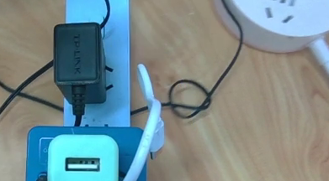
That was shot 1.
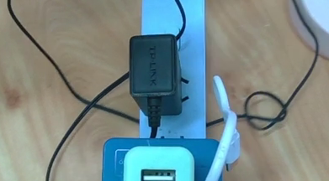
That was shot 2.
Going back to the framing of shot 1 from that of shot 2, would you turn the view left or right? right
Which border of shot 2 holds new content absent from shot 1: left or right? left
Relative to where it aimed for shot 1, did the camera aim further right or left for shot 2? left
